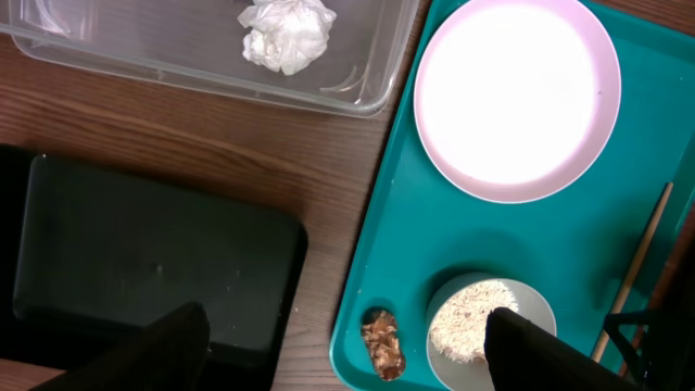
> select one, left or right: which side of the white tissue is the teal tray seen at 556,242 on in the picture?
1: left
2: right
2
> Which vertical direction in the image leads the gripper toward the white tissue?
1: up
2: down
1
